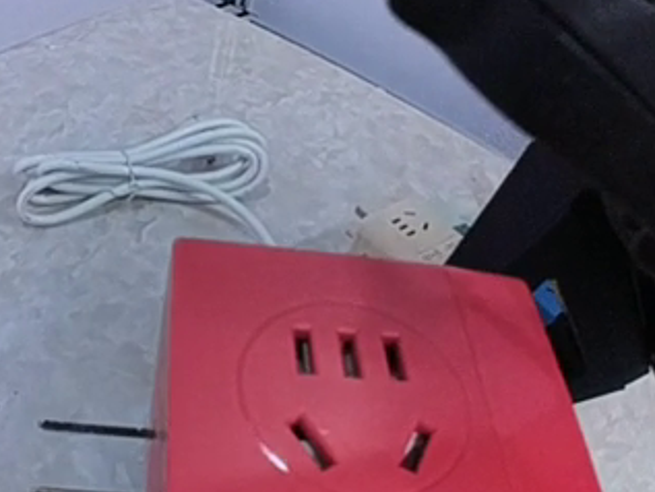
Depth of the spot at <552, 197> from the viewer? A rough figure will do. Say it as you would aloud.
five inches

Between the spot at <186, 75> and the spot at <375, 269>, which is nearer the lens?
the spot at <375, 269>

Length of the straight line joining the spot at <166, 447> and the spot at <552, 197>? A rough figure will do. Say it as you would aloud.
three inches

